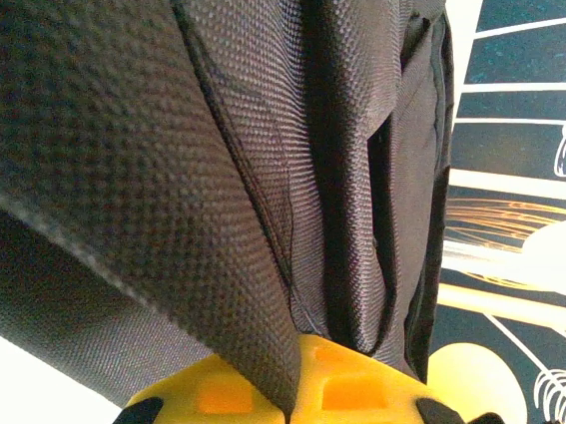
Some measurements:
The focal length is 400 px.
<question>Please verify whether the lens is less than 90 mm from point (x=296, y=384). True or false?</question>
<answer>True</answer>
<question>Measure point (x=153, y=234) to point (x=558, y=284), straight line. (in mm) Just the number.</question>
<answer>905</answer>
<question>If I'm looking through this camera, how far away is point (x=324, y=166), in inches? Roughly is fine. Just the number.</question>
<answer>4</answer>
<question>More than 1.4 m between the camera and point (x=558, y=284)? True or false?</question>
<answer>False</answer>
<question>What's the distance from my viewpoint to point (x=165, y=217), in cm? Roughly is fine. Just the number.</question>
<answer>5</answer>
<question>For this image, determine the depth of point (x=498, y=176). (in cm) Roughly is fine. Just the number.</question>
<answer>58</answer>
